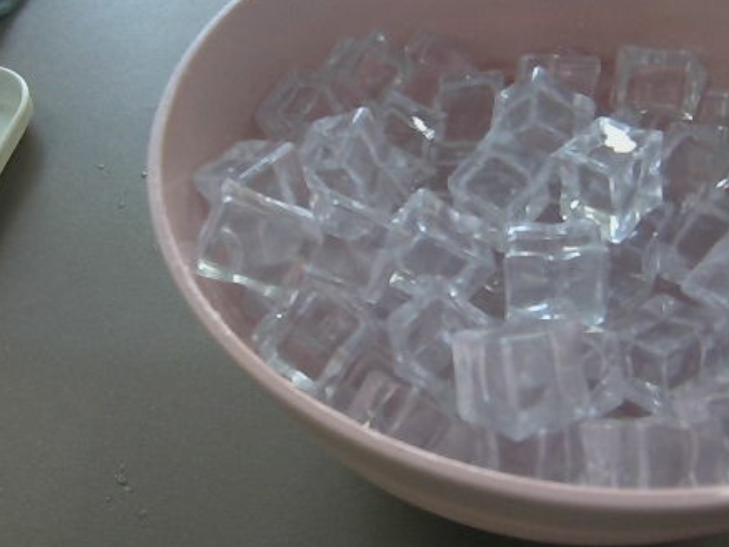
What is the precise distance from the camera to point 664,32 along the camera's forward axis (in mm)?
256

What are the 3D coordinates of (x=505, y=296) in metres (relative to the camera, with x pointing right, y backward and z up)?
(0.036, -0.196, -0.006)

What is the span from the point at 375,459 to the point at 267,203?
0.247 ft

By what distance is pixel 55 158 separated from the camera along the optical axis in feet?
1.100

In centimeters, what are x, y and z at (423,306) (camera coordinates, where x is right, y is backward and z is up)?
(1.4, -18.8, -0.8)

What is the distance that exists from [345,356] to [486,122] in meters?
0.098

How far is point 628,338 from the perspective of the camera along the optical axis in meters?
0.188

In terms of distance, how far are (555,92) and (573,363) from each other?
0.089 meters

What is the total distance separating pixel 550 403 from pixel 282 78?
127 mm

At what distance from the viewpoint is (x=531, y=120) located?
0.218m

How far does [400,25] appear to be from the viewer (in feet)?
0.819

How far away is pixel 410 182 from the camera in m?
0.217

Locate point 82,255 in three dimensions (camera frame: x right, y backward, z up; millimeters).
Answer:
(-108, -298, 7)

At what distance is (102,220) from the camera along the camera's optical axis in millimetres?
309

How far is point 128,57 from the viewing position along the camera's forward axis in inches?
14.82

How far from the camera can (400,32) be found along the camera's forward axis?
0.250m

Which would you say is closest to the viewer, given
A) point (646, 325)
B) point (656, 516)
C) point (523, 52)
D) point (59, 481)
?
point (656, 516)

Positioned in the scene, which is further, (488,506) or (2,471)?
(2,471)

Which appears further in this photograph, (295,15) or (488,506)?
(295,15)

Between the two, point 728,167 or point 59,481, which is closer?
point 728,167

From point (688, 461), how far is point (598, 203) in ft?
0.244

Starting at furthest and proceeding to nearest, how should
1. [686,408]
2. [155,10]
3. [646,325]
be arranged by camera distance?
[155,10]
[646,325]
[686,408]

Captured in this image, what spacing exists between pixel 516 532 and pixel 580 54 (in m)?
0.170
